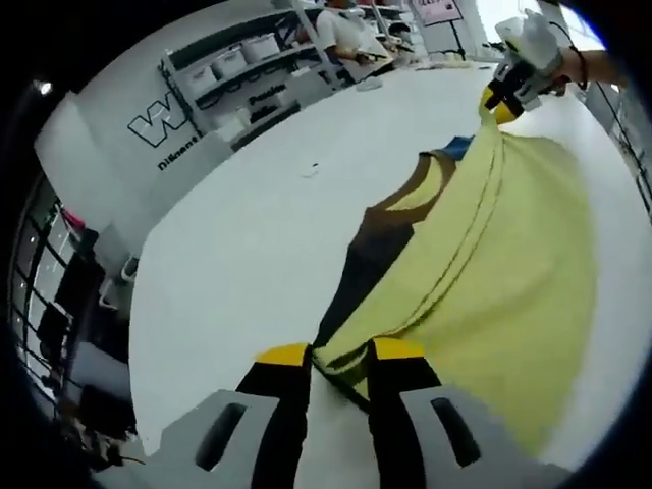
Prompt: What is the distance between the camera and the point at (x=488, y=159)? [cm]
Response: 18.9 cm.

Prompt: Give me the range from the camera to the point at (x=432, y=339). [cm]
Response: Its depth is about 11.1 cm.

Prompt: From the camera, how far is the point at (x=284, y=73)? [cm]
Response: 216.0 cm.

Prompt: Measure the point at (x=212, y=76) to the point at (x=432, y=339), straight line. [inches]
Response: Best guess: 87.5 in.

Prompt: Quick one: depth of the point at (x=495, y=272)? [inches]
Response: About 4.6 in.

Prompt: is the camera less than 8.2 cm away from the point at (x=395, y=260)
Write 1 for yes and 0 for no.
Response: 0

